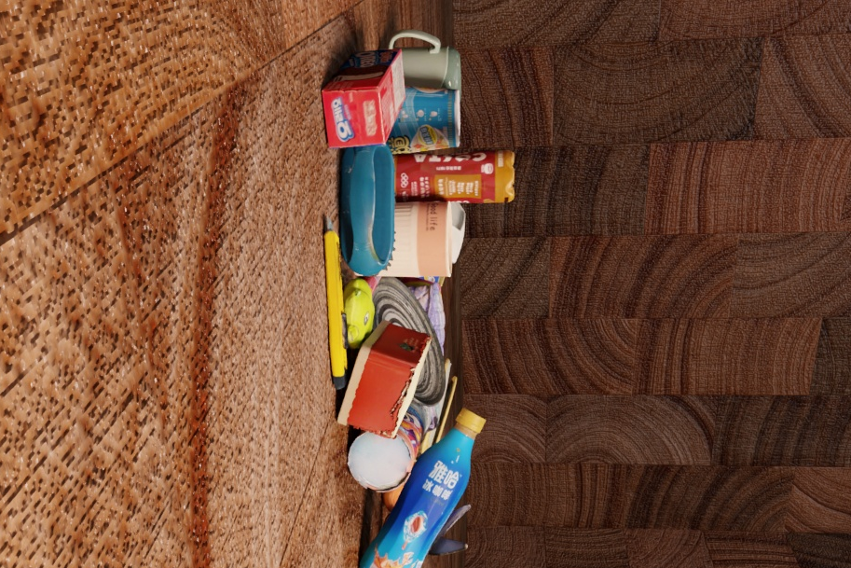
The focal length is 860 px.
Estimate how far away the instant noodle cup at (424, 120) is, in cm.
107.7
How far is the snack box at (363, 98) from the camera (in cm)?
86.6
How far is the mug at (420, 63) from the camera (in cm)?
113.2
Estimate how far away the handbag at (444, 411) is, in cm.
133.6
